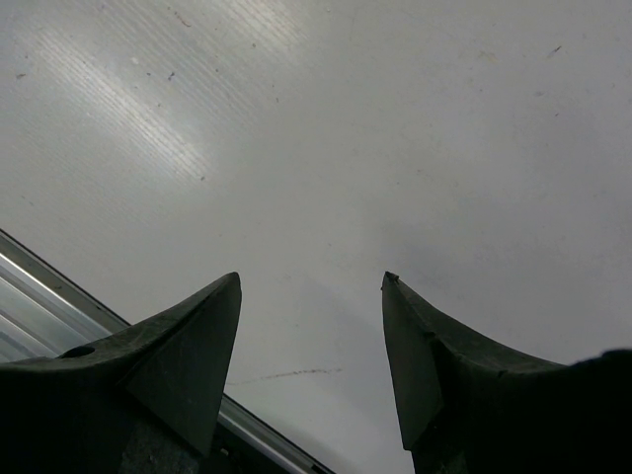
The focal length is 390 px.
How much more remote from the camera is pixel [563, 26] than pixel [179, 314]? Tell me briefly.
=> Approximately 6.4 in.
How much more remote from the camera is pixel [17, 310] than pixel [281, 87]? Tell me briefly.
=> Approximately 1.6 in.
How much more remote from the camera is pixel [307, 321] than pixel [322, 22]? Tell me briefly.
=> Approximately 2.1 in.
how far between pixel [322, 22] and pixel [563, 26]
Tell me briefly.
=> roughly 6.5 in
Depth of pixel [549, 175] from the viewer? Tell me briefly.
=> Looks like 11.3 in.
